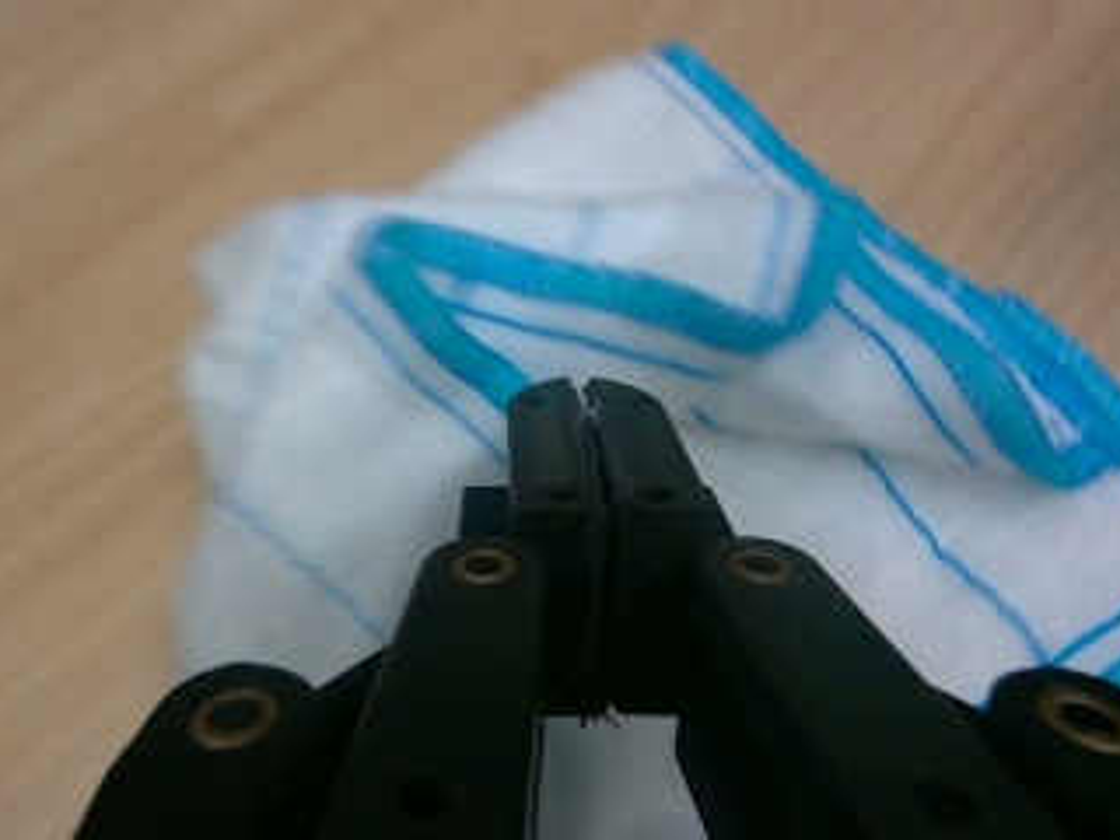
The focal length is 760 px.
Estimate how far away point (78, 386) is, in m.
0.18
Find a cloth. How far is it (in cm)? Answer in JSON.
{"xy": [635, 246], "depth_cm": 16.9}
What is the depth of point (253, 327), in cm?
17.8
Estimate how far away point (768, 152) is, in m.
0.18
